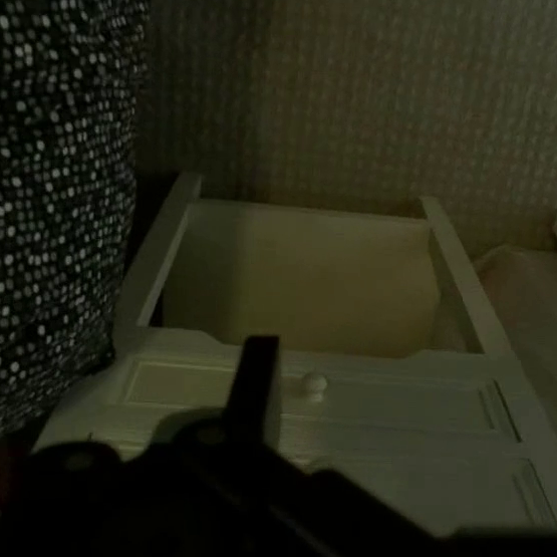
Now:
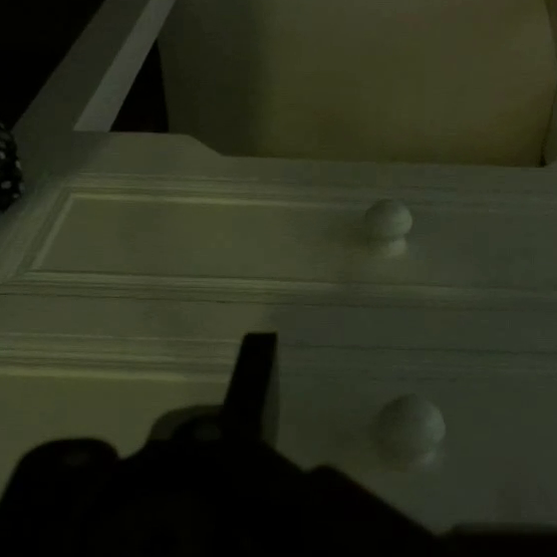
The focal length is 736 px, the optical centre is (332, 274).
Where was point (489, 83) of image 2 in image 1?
[392, 300]
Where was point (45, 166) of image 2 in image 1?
[123, 345]
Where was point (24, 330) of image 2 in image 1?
[126, 429]
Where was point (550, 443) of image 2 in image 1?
[385, 488]
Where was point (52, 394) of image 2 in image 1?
hidden
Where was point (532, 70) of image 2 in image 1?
[421, 293]
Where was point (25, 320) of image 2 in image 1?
[126, 425]
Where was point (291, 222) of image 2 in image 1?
hidden
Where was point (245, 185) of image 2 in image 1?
[237, 361]
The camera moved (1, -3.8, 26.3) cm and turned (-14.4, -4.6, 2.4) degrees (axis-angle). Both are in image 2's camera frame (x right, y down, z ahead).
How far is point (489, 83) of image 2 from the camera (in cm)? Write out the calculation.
Match in image 1: (392, 300)
Lens distortion: small
Corrected for the turn = (392, 300) rotated by (14.4, 4.6, -2.4) degrees = (452, 108)
Parallax in x = 452 - 489 = -37 px
Pixels from centre = 452 - 332 = 120 px
Depth = (focal length * move right - pixels from centre * move ahead) / parallax = (736 * 1 - 120 * 26.3) / (-37) = (736 - 3156) / (-37) = -2420 / (-37) = 65.4 cm
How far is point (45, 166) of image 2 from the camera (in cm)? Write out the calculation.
Match in image 1: (123, 345)
Lens distortion: small
Corrected for the turn = (123, 345) rotated by (14.4, 4.6, -2.4) degrees = (184, 167)
Parallax in x = 184 - 45 = 139 px
Pixels from centre = 184 - 332 = -148 px
Depth = (focal length * move right - pixels from centre * move ahead) / parallax = (736 * 1 - (-148) * 26.3) / 139 = (736 - (-3892.4)) / 139 = 4628.4 / 139 = 33.3 cm
